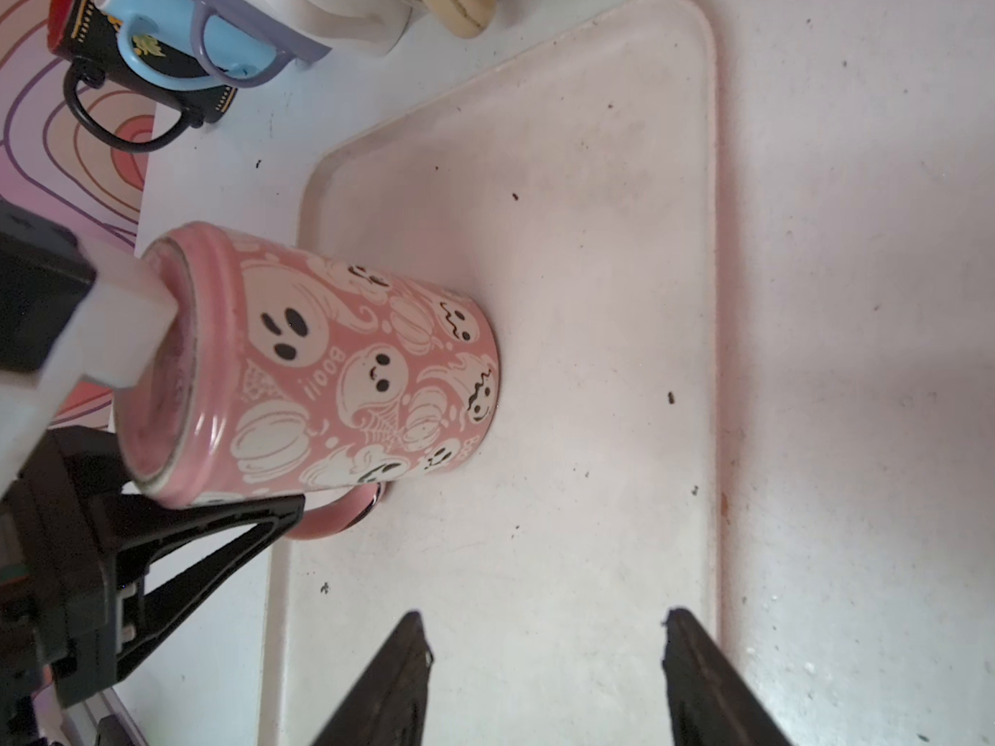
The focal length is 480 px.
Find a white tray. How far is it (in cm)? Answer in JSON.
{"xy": [533, 194], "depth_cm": 22.1}
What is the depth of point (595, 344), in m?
0.194
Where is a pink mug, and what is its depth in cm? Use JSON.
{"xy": [317, 379], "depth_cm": 15.5}
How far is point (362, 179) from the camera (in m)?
0.302
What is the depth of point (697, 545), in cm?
16.3
